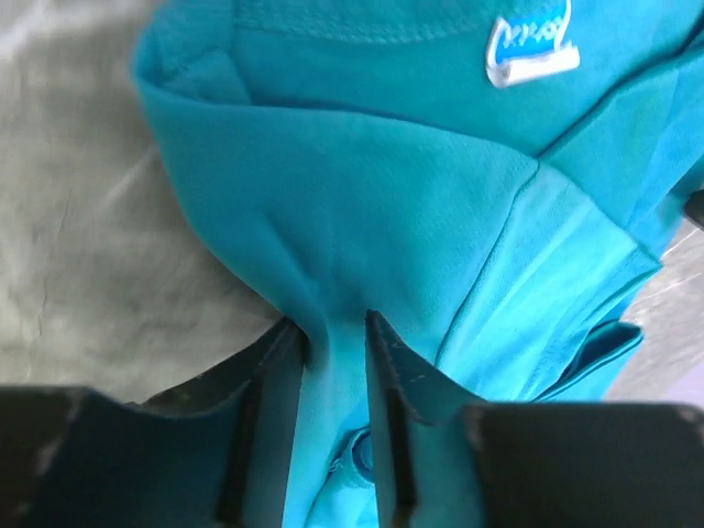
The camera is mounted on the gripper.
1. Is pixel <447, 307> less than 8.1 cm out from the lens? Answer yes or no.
No
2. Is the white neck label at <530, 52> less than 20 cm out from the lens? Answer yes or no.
Yes
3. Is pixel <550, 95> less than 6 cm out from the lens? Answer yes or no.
No
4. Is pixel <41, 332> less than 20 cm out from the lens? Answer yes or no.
Yes
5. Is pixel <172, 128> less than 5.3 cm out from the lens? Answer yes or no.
No
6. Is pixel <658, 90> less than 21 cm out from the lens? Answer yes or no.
Yes
